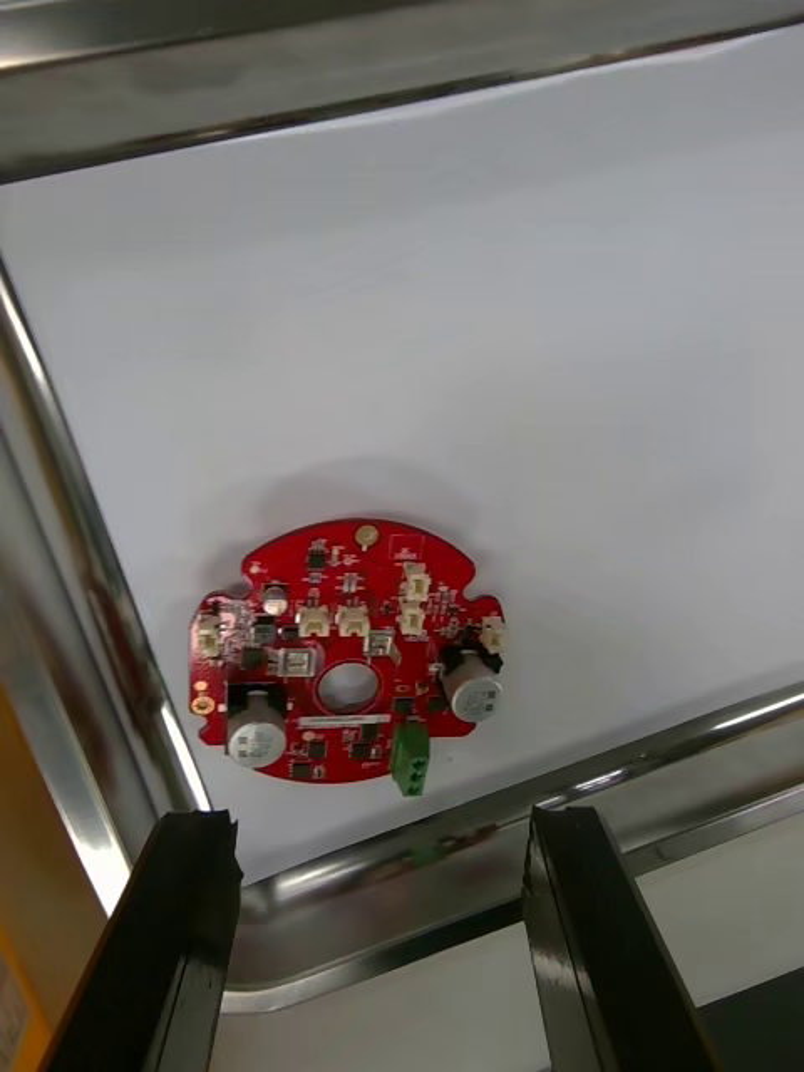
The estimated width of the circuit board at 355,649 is 8.7 cm.
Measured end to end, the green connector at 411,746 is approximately 2.2 cm.
